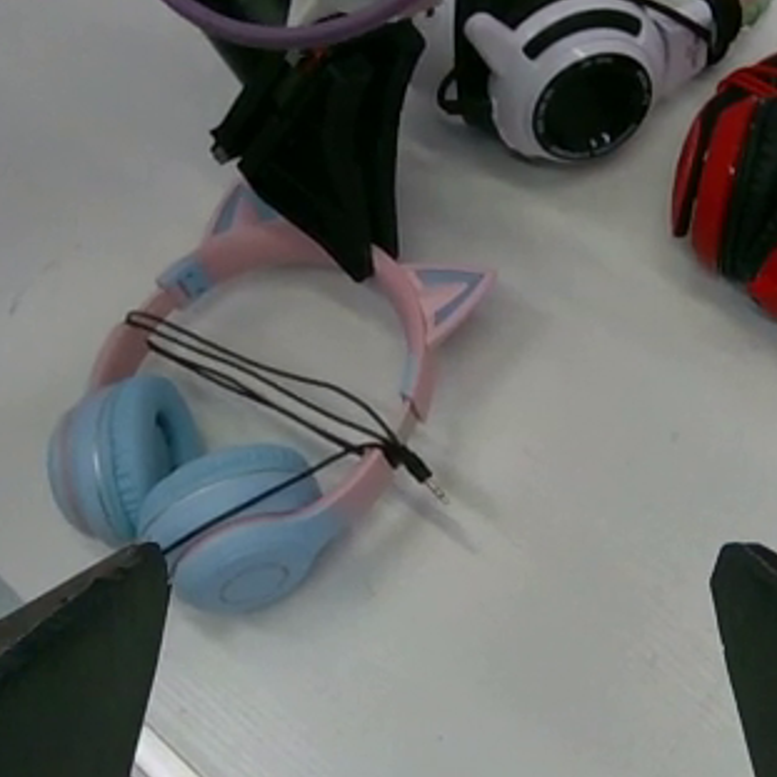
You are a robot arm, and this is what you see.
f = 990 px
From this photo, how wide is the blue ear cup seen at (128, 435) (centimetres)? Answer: 5.2 cm
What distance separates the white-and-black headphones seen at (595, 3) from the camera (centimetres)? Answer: 48.5 cm
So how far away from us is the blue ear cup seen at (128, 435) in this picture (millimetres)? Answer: 462 mm
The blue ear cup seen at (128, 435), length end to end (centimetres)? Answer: 8.2 cm
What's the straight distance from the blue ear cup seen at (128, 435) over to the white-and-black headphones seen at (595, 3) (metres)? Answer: 0.310 m
